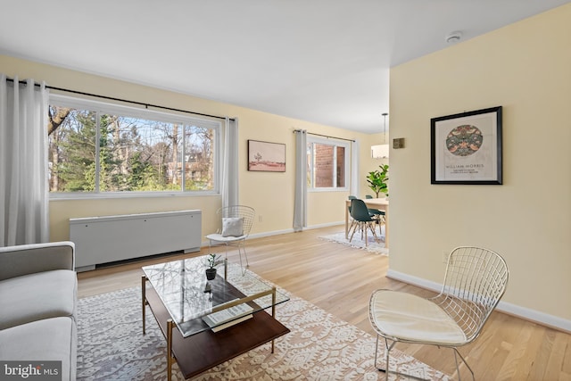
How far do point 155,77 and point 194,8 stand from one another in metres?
1.67

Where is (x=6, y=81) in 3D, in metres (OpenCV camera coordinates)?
(-2.97, -1.16, 2.76)

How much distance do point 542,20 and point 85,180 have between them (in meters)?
4.99

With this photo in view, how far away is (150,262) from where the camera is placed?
11.4 ft

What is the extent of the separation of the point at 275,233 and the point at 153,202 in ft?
7.85

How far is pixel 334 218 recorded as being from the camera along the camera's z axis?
6590 millimetres

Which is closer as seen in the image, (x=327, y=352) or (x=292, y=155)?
(x=327, y=352)

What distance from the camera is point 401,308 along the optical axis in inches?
60.4

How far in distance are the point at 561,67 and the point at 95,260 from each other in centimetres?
494

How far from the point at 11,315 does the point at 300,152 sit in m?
4.87

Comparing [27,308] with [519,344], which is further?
[519,344]

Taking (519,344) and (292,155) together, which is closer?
(519,344)

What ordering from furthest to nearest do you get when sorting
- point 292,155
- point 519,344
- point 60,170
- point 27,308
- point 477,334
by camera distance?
1. point 292,155
2. point 60,170
3. point 519,344
4. point 27,308
5. point 477,334

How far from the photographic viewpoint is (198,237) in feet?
13.2

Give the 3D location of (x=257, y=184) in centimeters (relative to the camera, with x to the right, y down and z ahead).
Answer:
(-55, -12, 503)

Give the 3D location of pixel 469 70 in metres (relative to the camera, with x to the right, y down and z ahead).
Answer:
(1.73, -1.12, 2.43)

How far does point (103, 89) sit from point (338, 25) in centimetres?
306

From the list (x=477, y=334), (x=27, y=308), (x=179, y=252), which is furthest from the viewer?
(x=179, y=252)

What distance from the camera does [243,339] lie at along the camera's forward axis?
4.82 ft

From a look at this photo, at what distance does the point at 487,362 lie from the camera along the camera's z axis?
1.61m

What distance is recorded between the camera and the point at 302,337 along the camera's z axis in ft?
6.12

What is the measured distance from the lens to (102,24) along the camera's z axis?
226 centimetres

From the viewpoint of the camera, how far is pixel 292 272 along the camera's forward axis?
320cm
